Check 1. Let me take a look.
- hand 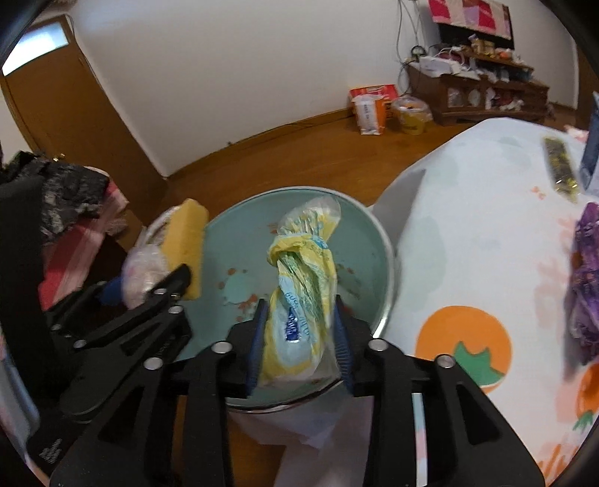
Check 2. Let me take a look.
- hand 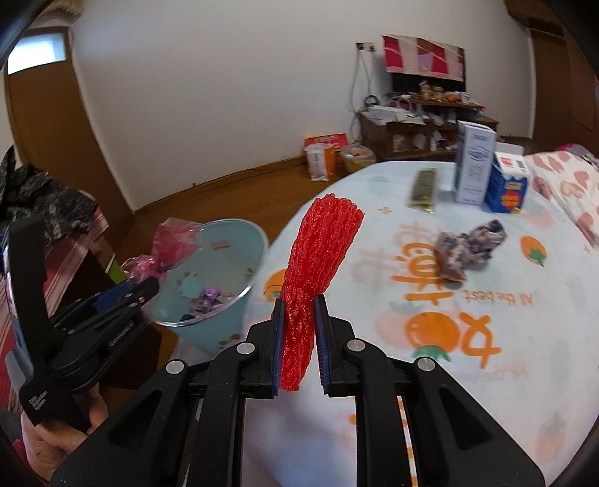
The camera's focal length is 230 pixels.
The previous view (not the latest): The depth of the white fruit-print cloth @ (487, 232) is 5.0 in.
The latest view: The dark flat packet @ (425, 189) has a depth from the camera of 12.7 in.
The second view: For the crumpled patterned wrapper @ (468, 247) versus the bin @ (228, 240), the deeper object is the bin.
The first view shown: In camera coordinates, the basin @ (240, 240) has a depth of 11.3 in.
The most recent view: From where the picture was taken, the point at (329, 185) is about 64.8 in away.
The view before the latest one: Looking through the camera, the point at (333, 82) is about 56.8 in away.
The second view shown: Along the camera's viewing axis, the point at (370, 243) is 10.9 in out.
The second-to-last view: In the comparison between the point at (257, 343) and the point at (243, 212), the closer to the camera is the point at (257, 343).
